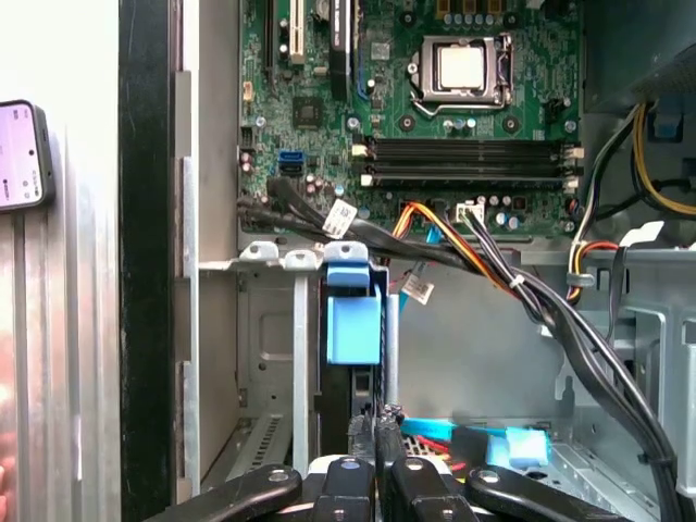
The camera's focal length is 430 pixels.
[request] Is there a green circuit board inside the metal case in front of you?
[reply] Yes, there is.
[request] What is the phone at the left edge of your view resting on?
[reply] A ridged, silvery surface
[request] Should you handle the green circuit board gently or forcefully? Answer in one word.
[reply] Gently
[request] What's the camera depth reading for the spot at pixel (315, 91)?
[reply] approximately 0.307 m
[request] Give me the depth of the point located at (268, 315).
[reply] approximately 0.324 m
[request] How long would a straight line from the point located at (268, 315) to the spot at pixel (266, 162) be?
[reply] approximately 0.113 m
